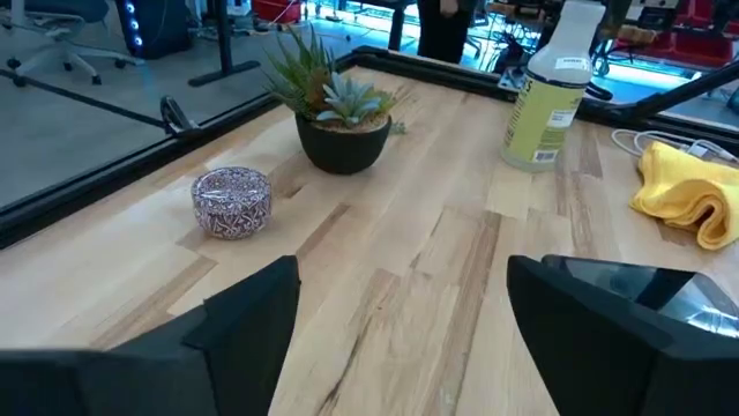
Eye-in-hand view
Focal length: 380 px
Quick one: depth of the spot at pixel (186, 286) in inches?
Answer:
11.5
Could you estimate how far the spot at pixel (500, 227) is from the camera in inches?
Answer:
15.3
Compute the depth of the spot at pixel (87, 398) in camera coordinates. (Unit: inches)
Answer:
1.5
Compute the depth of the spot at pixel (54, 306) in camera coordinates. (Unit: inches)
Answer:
10.6
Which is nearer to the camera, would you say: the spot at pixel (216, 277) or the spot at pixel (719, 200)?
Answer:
spot at pixel (216, 277)
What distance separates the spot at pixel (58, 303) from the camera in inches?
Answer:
10.7
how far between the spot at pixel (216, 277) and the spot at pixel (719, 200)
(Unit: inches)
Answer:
19.4
